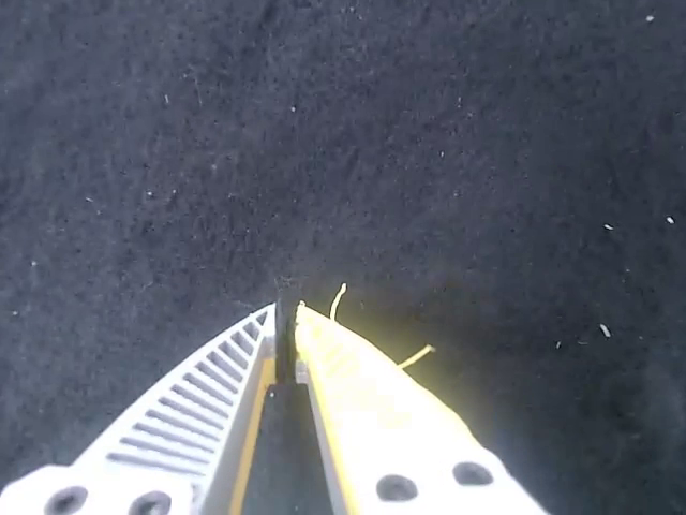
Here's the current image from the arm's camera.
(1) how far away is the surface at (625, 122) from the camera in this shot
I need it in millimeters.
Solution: 131 mm
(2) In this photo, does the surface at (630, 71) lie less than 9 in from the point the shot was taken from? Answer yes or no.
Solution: Yes
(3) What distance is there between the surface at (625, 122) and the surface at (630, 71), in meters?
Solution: 0.014 m
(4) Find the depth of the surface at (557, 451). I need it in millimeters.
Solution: 126 mm
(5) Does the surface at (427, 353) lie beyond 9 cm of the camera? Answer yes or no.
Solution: Yes
